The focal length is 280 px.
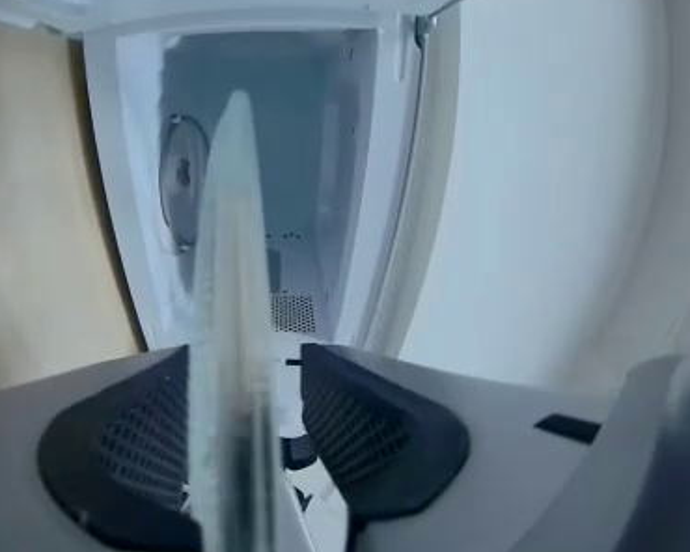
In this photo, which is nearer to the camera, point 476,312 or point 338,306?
point 338,306

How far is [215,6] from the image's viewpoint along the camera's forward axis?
0.327 ft

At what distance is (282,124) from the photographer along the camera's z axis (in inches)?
15.08

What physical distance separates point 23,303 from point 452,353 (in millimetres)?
1567

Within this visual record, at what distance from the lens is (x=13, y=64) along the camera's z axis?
5.5cm

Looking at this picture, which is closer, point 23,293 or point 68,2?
point 68,2

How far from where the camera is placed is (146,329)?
0.847 ft

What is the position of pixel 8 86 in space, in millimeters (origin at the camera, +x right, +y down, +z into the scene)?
(-181, -99, 58)

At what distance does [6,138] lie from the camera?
0.229 ft

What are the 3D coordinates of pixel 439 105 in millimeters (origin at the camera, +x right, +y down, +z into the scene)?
(72, -112, 177)

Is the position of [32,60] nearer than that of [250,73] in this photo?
Yes

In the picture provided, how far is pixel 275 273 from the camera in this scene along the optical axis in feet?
1.26

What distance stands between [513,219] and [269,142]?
40.65 inches

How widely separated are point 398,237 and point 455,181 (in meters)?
0.83

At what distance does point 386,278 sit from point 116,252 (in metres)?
0.26

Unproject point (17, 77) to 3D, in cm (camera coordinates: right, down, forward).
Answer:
(-18.1, -10.8, 6.1)

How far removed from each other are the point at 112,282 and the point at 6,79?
0.21 meters

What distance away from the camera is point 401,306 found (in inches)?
11.09

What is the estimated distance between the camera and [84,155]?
14.4 centimetres

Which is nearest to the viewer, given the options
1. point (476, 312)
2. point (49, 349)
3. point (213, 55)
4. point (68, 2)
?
point (68, 2)

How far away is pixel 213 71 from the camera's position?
305mm

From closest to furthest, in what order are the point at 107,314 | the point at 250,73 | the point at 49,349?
1. the point at 49,349
2. the point at 107,314
3. the point at 250,73

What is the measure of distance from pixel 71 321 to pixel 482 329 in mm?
1521
